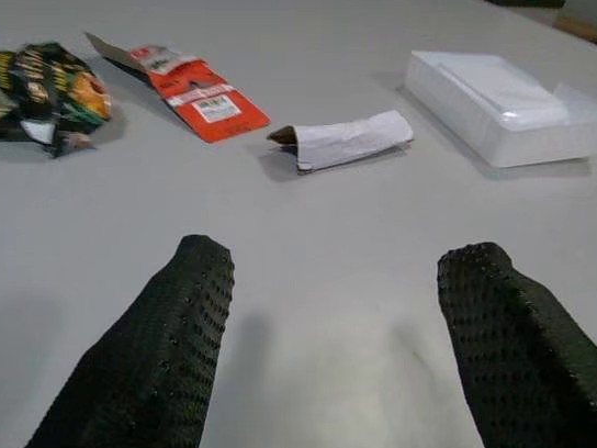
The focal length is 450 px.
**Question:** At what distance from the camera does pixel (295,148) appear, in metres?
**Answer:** 0.279 metres.

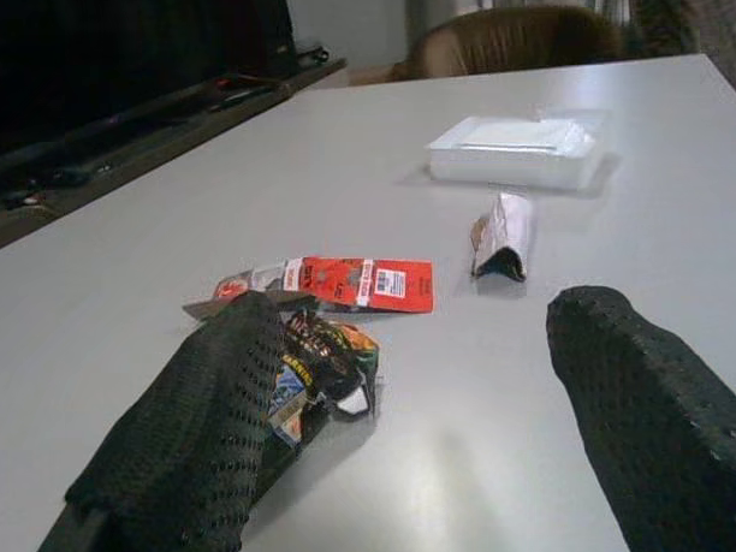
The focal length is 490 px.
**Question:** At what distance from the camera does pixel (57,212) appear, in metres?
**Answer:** 0.911 metres.

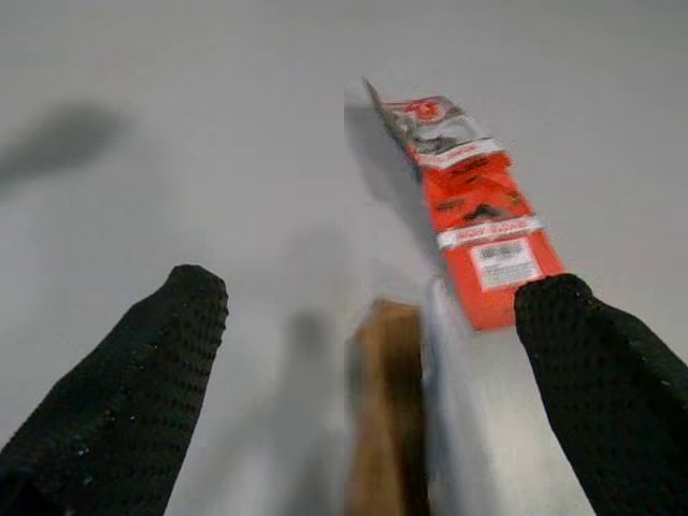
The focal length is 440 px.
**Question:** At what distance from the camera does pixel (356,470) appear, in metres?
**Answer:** 0.135 metres.

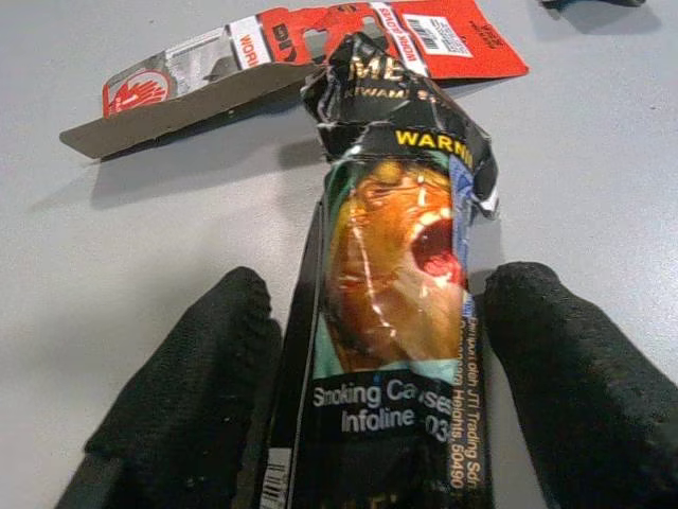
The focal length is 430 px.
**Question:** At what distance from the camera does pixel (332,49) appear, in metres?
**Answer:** 0.145 metres.

